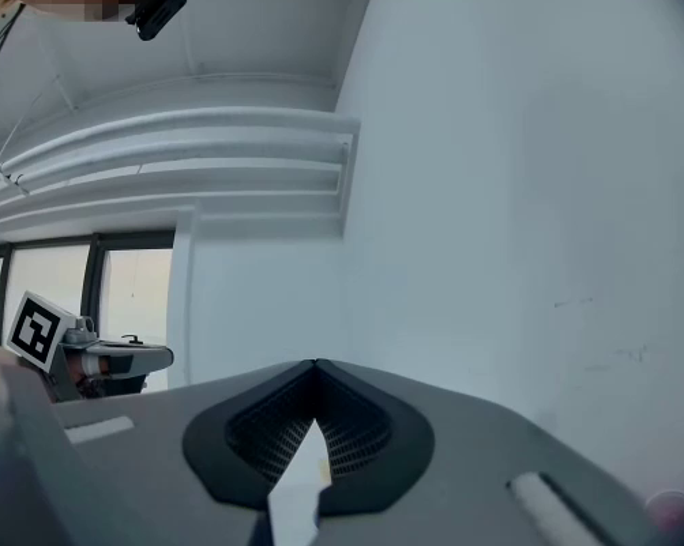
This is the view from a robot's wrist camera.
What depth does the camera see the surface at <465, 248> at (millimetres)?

Approx. 447 mm.

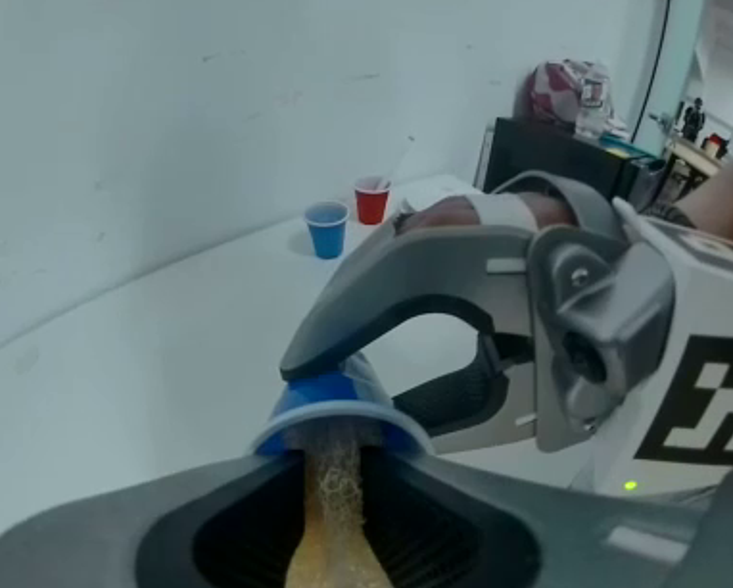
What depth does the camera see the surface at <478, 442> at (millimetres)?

Approx. 118 mm.

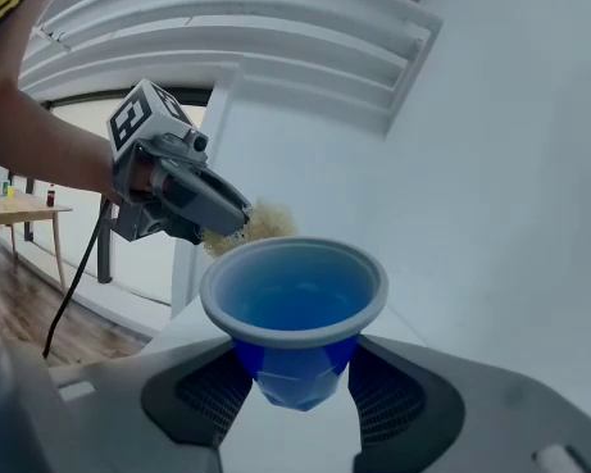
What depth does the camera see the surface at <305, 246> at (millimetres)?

Approx. 95 mm.

